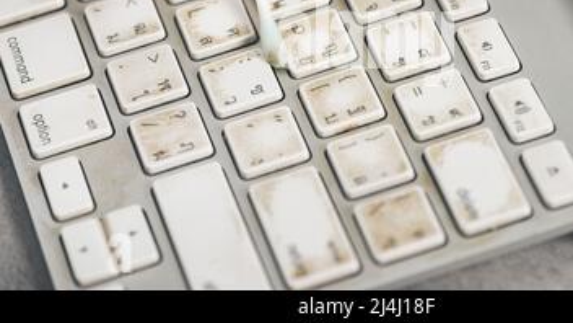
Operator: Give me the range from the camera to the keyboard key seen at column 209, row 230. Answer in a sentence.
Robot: The keyboard key seen at column 209, row 230 has a depth from the camera of 0.402 m.
